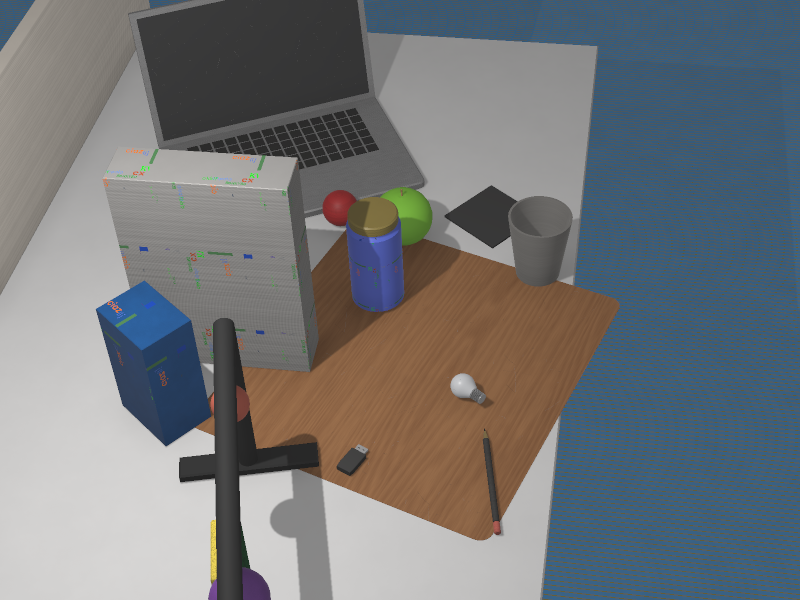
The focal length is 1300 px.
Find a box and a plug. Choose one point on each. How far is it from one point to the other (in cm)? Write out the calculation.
Box: pixel (155, 362), depth: about 144.5 cm
Plug: pixel (352, 460), depth: about 149.9 cm
Gap across the image: about 24.5 cm
Depth gap = 149.9 - 144.5 = 5.4 cm
Total distance = sqrt(gap across the image^2 + depth gap^2) = sqrt(24.5^2 + 5.4^2) = 25.1 cm
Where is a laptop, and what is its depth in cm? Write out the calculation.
Position in the image: (273, 90)
Opposite edges: (154, 129), (372, 79)
Size in the image = sqrt((372 - 154)^2 + (129 - 79)^2) = 224 px
Physical size: about 33.9 cm
Depth = focal length * physical size / size in the image = 1300 * 33.9 / 224 = 196.7 cm
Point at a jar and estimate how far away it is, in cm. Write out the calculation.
Position in the image: (375, 254)
Opposite edges: (371, 197), (380, 311)
Size in the image = sqrt((380 - 371)^2 + (311 - 197)^2) = 114 px
Physical size: about 15.2 cm
Depth = focal length * physical size / size in the image = 1300 * 15.2 / 114 = 173.3 cm
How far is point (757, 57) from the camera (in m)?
3.181
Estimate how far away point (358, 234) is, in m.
1.598
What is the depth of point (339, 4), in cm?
191.5
